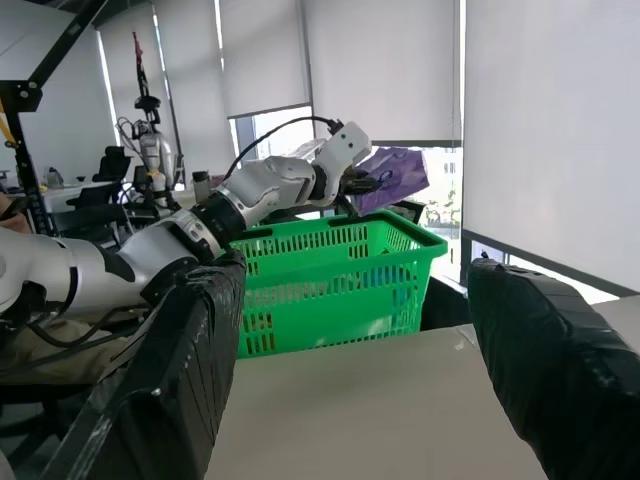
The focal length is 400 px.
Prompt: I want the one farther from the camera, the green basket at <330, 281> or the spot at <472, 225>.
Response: The spot at <472, 225>

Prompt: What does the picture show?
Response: A white robot arm holds a purple item over a green plastic basket, seen between two black-wrapped gripper fingers.

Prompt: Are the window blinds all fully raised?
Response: No, the blinds are mostly lowered.

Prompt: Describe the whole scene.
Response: A white robot arm reaches in from the left, holding a purple item above a green basket with slotted sides beside a pale tabletop. Two black-wrapped gripper fingers frame the view. Behind are large windows with pale blinds mostly lowered, along with dark office chairs and another robot on the left.

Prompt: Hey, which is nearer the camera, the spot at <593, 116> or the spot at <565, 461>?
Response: The spot at <565, 461>

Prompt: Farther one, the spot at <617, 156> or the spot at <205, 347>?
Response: The spot at <617, 156>

